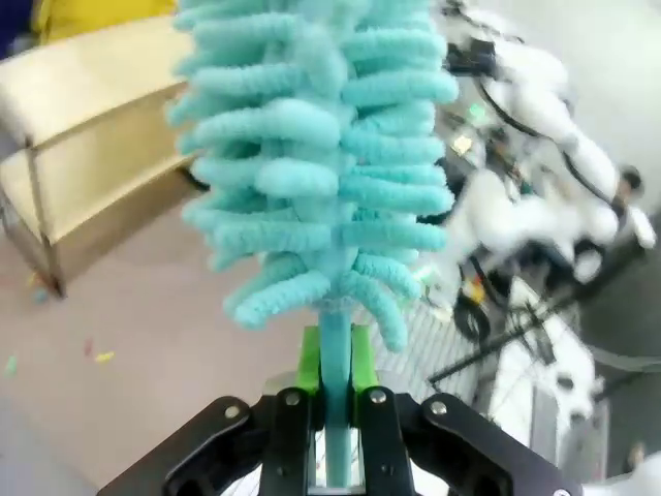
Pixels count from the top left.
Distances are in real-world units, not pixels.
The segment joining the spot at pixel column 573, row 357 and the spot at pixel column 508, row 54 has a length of 1.104 m.
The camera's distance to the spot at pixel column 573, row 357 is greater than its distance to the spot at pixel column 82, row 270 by 0.625 m.
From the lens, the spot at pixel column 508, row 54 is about 0.721 m away.
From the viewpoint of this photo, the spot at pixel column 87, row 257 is 0.604 m away.
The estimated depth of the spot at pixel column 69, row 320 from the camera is 0.531 m.
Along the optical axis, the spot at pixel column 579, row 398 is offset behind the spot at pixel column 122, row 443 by 0.622 m.
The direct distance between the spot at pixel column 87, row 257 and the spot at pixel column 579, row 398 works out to 1.512 m.
